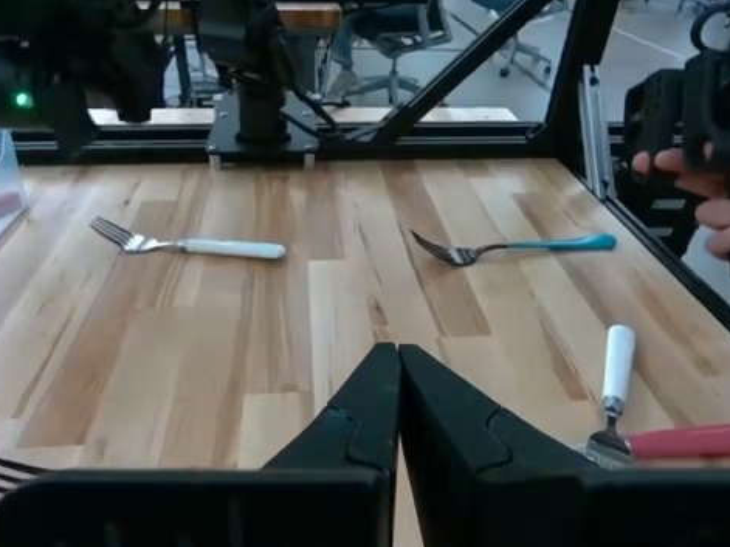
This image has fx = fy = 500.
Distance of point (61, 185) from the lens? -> It's 20.6 inches away.
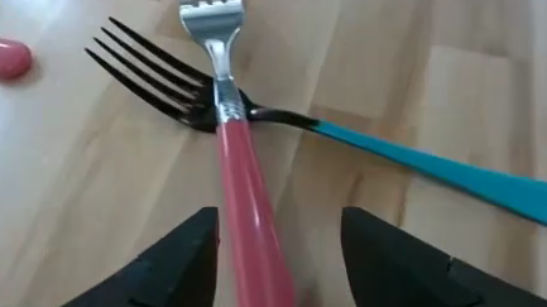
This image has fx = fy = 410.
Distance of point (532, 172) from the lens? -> It's 6.3 inches away.
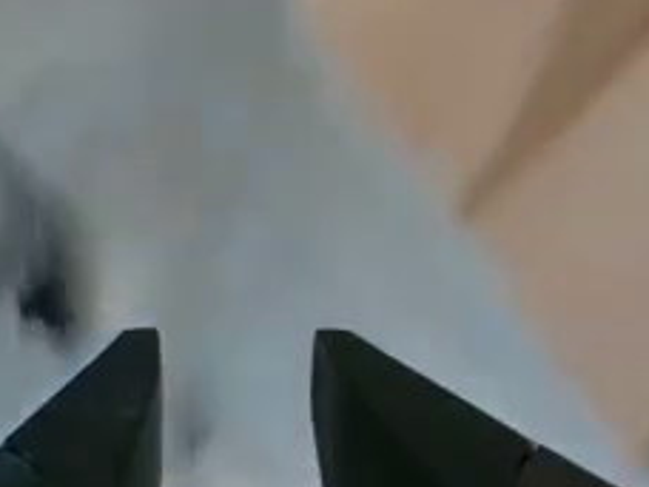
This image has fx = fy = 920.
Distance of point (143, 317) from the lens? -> It's 8.2 inches away.
